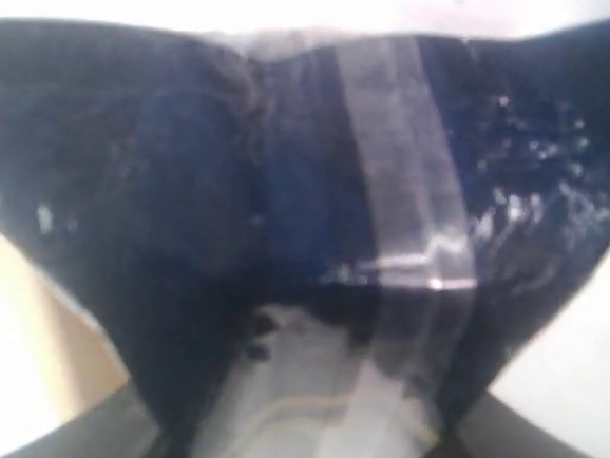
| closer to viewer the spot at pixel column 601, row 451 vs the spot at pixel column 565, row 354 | spot at pixel column 601, row 451 |
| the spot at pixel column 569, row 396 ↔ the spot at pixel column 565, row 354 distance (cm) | 4.7 |
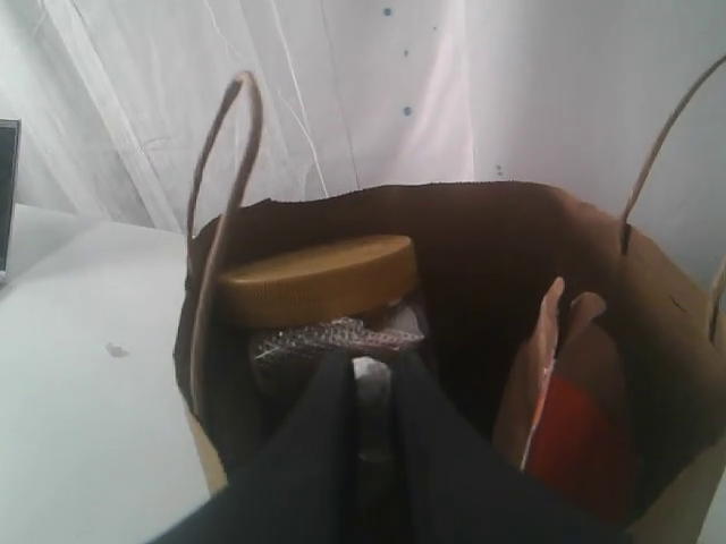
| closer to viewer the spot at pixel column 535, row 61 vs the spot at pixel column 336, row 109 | spot at pixel column 535, row 61 |
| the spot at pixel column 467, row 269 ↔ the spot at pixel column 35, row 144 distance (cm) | 89.8 |
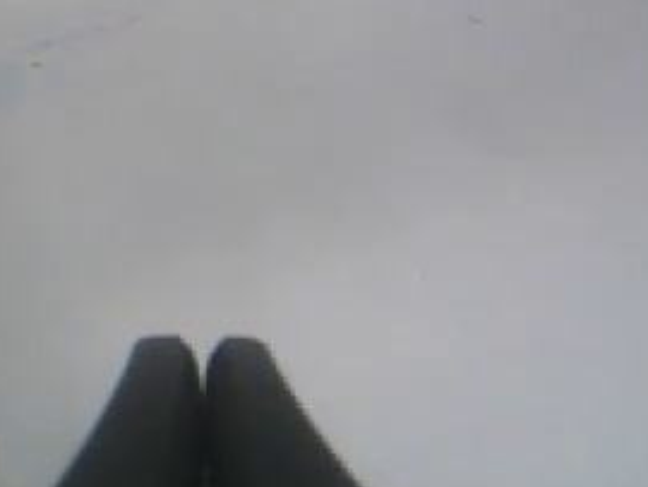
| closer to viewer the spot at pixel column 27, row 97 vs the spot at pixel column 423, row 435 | spot at pixel column 423, row 435 |
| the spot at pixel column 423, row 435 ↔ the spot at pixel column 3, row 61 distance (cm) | 25.0 |
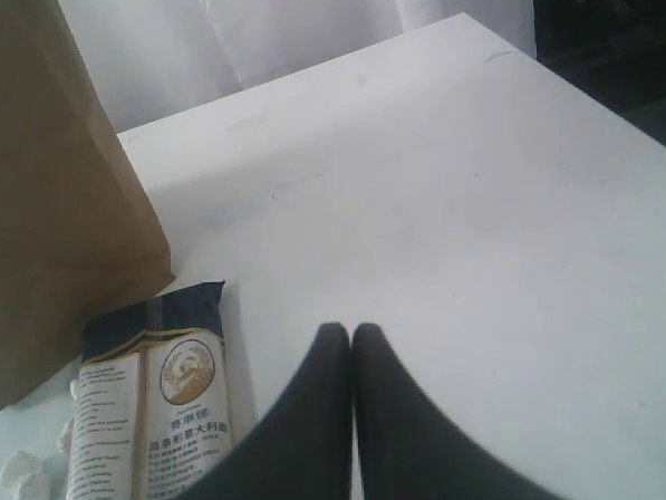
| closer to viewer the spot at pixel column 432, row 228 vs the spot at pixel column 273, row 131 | spot at pixel column 432, row 228 |
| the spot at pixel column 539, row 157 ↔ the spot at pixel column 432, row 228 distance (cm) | 10.7 |
